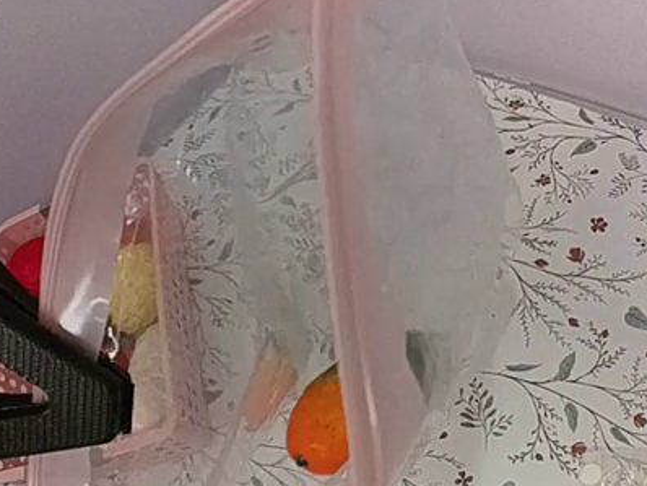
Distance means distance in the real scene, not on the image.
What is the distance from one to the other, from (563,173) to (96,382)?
0.488 metres

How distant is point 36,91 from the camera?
0.566m

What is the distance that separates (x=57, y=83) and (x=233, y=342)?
1.248 ft

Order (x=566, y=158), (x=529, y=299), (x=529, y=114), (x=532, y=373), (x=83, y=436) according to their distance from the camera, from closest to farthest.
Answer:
1. (x=83, y=436)
2. (x=532, y=373)
3. (x=529, y=299)
4. (x=566, y=158)
5. (x=529, y=114)

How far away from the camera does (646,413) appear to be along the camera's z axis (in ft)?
1.161

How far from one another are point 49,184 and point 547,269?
0.566 meters

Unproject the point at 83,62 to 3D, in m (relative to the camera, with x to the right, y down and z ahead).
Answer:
(-0.290, -0.217, 0.603)

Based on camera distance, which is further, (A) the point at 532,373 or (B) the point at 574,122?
(B) the point at 574,122

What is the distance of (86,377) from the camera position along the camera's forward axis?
0.105 metres

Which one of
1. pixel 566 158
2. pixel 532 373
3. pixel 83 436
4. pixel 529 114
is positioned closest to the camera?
pixel 83 436

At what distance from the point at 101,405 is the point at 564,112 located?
0.554m

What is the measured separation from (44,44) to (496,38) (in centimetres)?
51.1

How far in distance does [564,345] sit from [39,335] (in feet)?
1.298

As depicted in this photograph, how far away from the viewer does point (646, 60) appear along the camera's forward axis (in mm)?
469

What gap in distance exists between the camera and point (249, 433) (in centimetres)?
40.8

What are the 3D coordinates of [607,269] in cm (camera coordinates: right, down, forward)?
(24.1, 2.2, 42.9)

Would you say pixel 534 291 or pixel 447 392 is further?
pixel 534 291

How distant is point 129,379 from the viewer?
0.365 ft

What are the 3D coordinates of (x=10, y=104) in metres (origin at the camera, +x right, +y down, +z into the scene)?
(-0.354, -0.156, 0.546)

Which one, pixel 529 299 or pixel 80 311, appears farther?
pixel 529 299

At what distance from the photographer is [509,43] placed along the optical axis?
564 mm

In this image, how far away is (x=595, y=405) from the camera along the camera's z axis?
37.0 centimetres

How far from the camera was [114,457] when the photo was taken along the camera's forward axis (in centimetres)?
41.6
